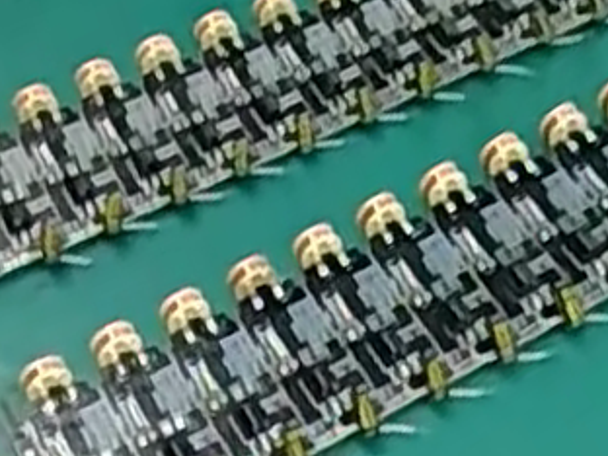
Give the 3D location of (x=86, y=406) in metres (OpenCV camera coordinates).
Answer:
(-0.043, 0.035, 0.276)

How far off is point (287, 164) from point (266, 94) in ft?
0.067

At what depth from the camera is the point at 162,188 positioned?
31.3cm

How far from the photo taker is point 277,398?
0.275m

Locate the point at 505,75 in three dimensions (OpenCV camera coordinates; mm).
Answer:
(47, -36, 331)

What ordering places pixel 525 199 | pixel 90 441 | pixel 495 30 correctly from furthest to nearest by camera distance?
1. pixel 495 30
2. pixel 525 199
3. pixel 90 441

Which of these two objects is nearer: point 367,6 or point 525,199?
point 525,199

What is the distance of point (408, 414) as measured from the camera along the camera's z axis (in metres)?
0.274

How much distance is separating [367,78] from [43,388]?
108 mm

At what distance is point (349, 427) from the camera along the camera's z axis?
0.273 m

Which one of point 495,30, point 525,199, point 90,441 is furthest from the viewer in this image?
point 495,30

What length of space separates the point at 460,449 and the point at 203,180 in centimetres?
8.7

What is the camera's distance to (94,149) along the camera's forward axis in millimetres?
321

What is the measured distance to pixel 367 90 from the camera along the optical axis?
0.328m

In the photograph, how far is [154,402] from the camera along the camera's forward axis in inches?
10.85

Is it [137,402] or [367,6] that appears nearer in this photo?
[137,402]

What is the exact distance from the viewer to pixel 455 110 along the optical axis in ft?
1.070

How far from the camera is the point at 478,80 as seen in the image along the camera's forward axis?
13.02 inches

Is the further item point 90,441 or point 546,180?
point 546,180

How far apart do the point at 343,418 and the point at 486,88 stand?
0.315 feet

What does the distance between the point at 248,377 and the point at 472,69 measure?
99mm

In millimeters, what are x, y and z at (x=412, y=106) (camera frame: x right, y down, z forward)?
(25, -28, 327)
